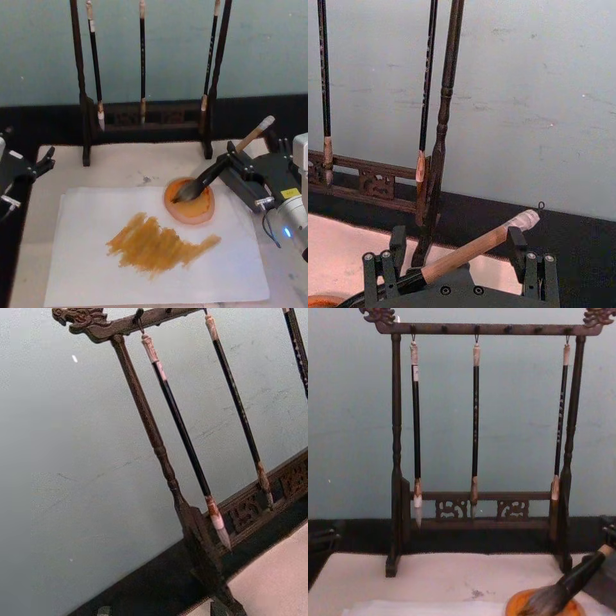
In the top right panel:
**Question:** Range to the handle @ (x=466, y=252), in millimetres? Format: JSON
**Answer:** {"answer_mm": 221}

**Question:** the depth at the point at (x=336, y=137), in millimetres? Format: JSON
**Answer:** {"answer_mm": 487}

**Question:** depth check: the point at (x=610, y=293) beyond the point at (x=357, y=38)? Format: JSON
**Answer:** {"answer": false}

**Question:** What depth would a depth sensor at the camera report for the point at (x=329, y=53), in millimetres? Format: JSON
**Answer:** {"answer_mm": 434}

